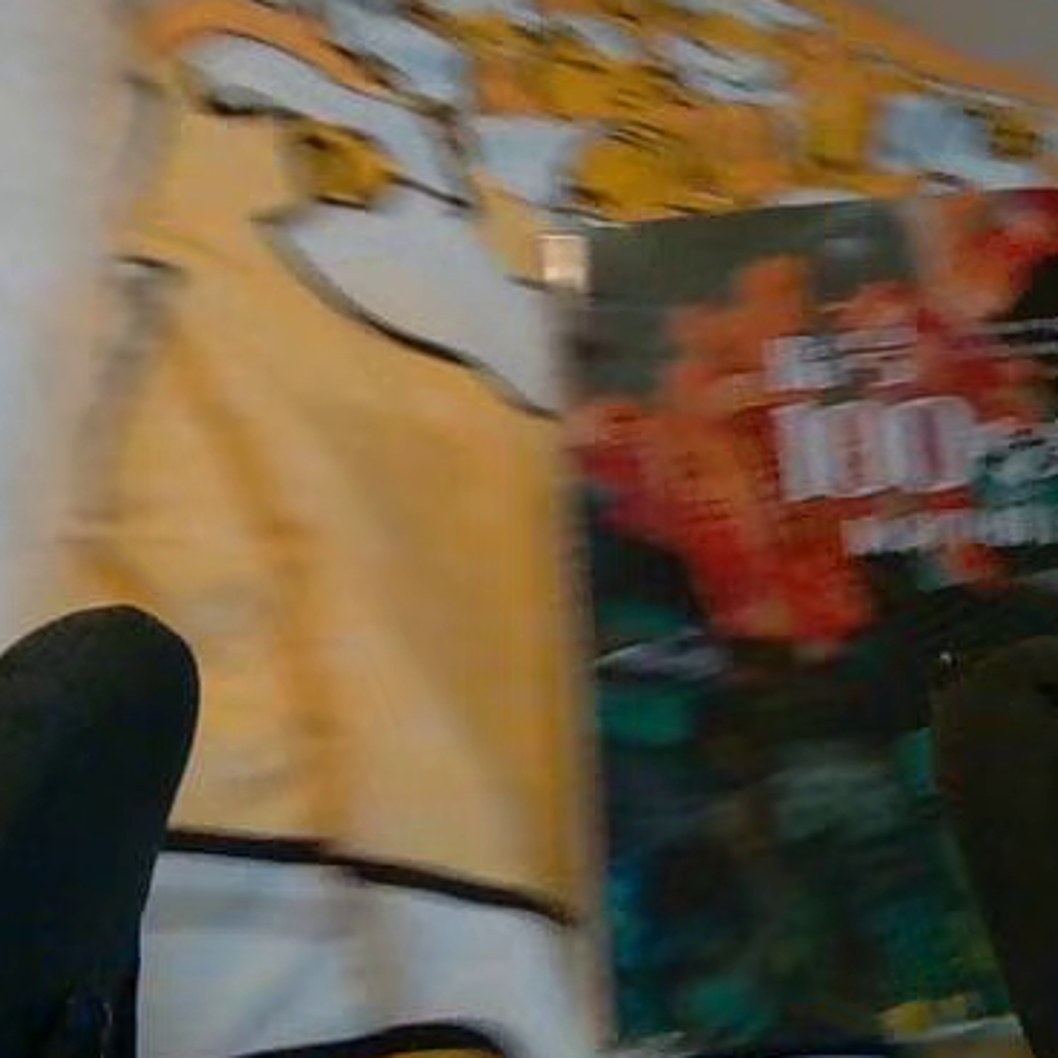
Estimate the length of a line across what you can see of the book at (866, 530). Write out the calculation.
Actual size ≈ 20.5 cm
Edges: (842, 202), (905, 1033)
Apparent size = sqrt((905 - 842)^2 + (1033 - 202)^2) = 833 px
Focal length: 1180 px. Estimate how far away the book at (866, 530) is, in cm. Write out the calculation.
Depth = focal length * actual size / apparent size = 1180 * 20.5 / 833 = 29.0 cm
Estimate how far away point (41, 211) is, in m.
0.441
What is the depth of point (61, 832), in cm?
7.3
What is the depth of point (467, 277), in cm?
38.5
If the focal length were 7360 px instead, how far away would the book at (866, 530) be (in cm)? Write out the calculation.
Depth = focal length * actual size / apparent size = 7360 * 20.5 / 833 = 181.1 cm
